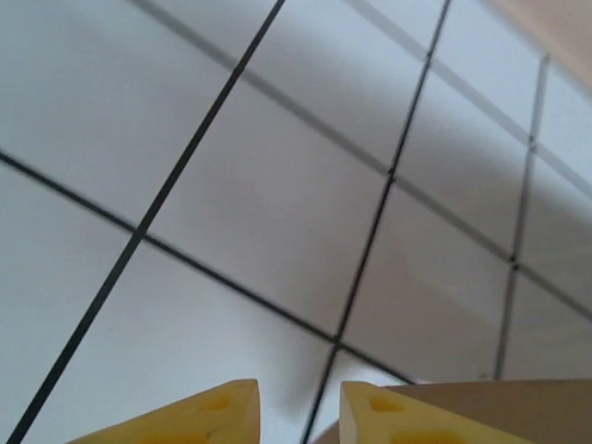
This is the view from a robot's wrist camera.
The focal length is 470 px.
pixel 0,75 z-depth	184 mm.
depth reading for pixel 53,160	183 mm.
pixel 394,353 z-depth	228 mm.
